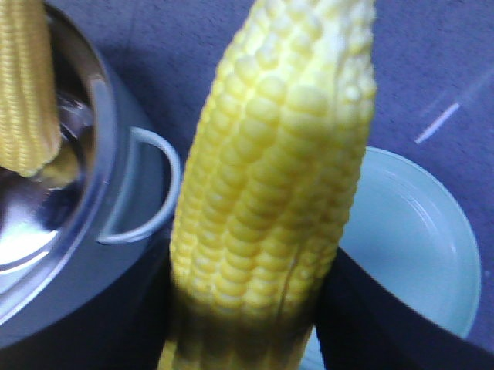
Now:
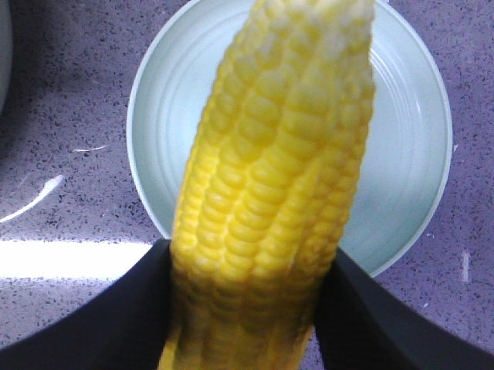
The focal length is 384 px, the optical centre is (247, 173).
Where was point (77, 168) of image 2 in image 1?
hidden
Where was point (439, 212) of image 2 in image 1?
[477, 331]
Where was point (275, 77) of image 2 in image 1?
moved
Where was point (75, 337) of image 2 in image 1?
on the gripper
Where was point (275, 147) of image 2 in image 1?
moved
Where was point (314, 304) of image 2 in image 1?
on the gripper
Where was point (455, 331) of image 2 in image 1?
out of view
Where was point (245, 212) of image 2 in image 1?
moved
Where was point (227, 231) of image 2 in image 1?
moved
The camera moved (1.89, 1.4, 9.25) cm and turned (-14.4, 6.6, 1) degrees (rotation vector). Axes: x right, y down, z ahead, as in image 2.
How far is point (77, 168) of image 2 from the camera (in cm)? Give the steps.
In image 1: hidden, so can't triangulate
Depth by eye ≈ 24.4 cm
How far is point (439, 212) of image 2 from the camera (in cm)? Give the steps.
In image 1: (477, 331)
Lens distortion: small
Without the rotation = (477, 331) rotated by (14.4, -6.6, -1) degrees = (410, 218)
Disparity in x = 410 − 439 = -29 px
Pixels from centre = 410 − 247 = 163 px
Depth = (focal length × move right − pixels from centre × move ahead) / disparity = (384 × 1.89 − 163 × 9.25) / (-29) = (725.76 − 1507.75) / (-29) = -781.99 / (-29) = 27.0 cm
